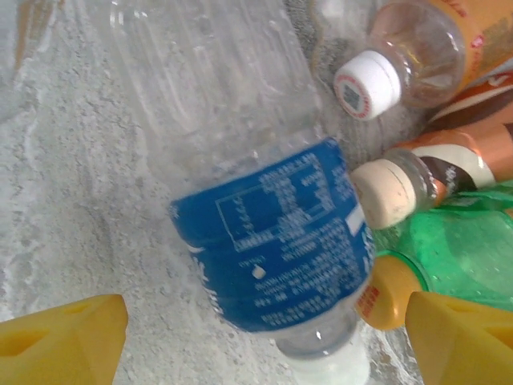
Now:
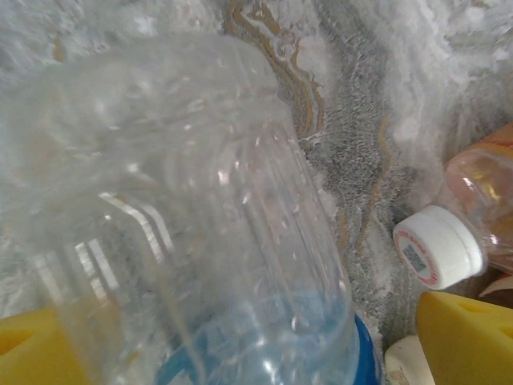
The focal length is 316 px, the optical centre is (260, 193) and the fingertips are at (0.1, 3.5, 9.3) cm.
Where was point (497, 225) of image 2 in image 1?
[413, 58]
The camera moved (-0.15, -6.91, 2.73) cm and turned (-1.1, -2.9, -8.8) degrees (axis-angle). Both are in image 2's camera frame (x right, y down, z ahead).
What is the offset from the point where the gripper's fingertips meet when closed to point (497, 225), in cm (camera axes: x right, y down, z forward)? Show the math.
Same point in image 1: (413, 58)
Lens distortion: small
Corrected for the turn = (413, 58) rotated by (1.1, 2.9, 8.8) degrees = (455, 74)
Shift in y = 74 - 225 = -151 px
Pixels from centre = 74 - 193 = -119 px
Depth = (focal length * move down - pixels from centre * move ahead) / shift = (316 * (-6.91) - (-119) * 2.73) / (-151) = (-2183.56 - (-324.87)) / (-151) = -1858.69 / (-151) = 12.3 cm
Right of the camera ≈ 9.4 cm
Down from the camera ≈ 1.3 cm
Offset = (right, down, depth) - fingertips = (9.4, 1.3, 12.3) - (0.1, 3.5, 9.3) = (9.3, -2.2, 3.0) cm
Would the fingertips close on that exact spot? no
